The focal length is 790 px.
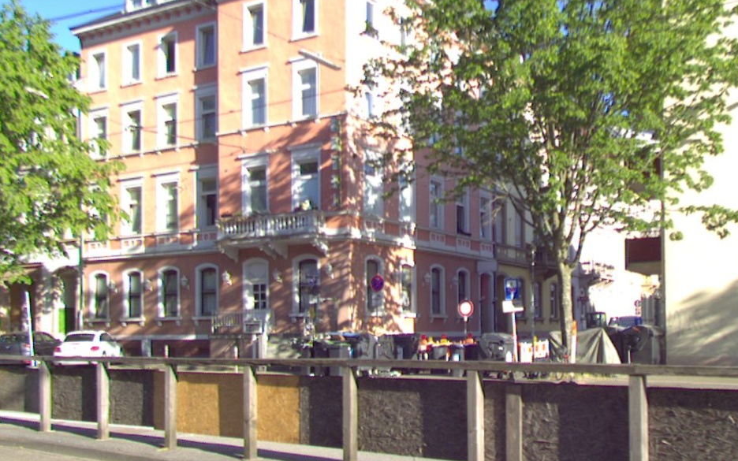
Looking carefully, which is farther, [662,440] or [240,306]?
[240,306]

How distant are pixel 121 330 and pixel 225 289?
293 inches

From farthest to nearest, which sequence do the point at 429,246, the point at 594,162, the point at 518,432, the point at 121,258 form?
1. the point at 121,258
2. the point at 429,246
3. the point at 594,162
4. the point at 518,432

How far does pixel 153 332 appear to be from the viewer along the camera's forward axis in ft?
119

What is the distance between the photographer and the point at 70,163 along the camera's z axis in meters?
34.9

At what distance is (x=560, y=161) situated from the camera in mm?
19327

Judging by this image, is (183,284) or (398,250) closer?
(398,250)

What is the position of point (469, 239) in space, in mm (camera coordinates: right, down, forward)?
(4952, 413, 38586)

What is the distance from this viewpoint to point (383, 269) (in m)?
32.0

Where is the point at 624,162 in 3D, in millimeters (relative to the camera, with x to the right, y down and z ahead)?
(6707, -1730, 20516)

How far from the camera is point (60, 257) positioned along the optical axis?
1402 inches

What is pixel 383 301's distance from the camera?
104ft

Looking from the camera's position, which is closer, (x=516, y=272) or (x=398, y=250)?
(x=398, y=250)

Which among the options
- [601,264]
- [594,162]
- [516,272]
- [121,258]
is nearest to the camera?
[594,162]

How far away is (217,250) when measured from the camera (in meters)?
34.6

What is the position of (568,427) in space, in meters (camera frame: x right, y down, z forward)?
(1.52, 1.46, 5.81)

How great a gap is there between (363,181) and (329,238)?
8.60ft

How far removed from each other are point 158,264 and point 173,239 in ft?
4.18

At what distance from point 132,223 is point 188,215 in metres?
4.08

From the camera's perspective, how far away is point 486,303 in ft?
132

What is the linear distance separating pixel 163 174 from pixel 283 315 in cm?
973

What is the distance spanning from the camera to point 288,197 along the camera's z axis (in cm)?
3188

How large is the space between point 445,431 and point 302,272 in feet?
82.2
